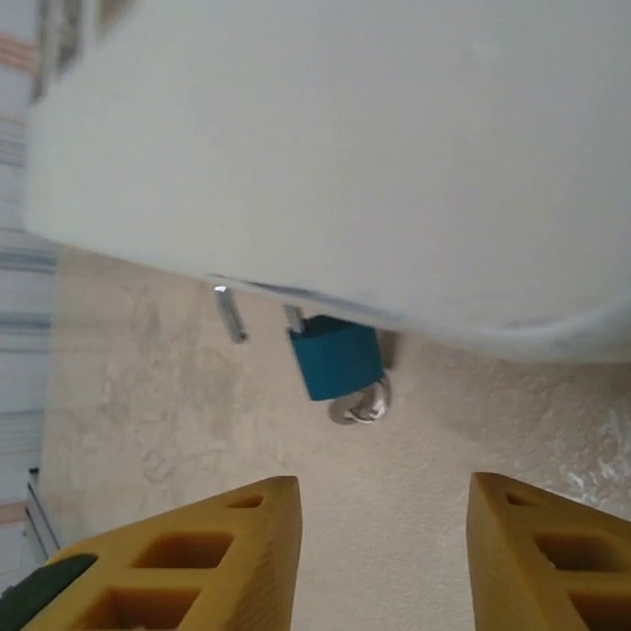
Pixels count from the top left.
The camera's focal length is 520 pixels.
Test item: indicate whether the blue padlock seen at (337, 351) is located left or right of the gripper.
left
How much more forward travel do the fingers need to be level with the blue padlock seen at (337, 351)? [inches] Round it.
2
